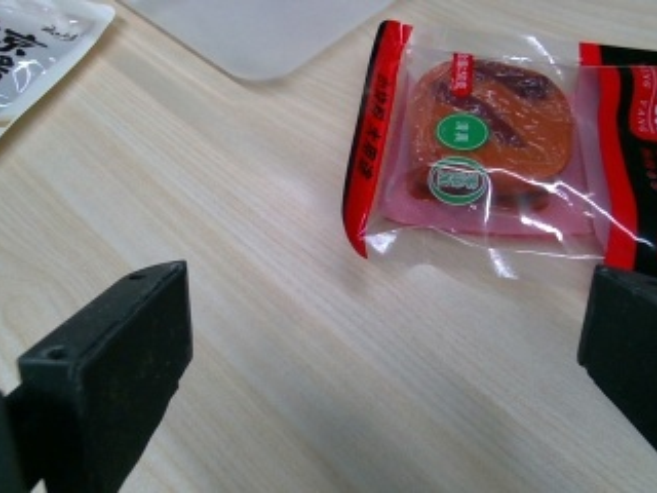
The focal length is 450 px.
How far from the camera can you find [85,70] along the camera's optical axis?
21.5 centimetres

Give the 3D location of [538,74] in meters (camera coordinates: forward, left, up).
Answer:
(0.168, -0.081, 0.066)

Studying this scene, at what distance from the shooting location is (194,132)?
189 millimetres

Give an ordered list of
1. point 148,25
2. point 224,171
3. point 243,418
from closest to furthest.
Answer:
point 243,418, point 224,171, point 148,25

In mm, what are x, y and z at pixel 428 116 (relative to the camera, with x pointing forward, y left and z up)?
(162, -37, 48)

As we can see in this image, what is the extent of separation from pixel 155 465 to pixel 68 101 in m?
0.17

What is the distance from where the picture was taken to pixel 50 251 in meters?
0.16

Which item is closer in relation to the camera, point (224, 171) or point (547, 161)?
point (547, 161)

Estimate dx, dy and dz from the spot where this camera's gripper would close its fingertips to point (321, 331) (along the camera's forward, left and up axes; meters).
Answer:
(0.028, 0.014, -0.018)

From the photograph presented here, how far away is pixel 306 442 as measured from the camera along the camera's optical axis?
0.12 m

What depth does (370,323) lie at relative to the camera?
0.14 meters

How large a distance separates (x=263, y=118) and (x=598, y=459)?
167mm

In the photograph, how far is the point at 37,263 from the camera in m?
0.16

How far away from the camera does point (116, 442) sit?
0.215 ft

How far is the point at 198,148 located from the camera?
184 millimetres

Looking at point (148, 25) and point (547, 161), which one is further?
point (148, 25)

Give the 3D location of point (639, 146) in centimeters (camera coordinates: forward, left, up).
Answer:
(15.1, -10.8, 3.5)

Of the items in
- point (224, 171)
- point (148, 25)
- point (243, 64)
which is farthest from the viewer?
point (148, 25)

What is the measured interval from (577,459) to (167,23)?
0.814 ft

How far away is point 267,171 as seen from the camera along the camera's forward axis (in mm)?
175

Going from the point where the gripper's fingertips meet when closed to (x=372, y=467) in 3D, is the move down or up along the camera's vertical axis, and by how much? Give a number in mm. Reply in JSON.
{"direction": "down", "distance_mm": 51}

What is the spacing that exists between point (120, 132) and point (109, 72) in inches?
1.65

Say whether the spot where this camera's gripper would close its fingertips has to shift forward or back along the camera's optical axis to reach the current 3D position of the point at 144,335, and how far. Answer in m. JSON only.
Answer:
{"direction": "back", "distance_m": 0.039}

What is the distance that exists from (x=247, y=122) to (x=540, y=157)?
116 mm

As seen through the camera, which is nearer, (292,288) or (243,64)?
(292,288)

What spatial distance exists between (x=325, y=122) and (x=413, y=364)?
106 millimetres

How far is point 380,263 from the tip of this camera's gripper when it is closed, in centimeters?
4.0
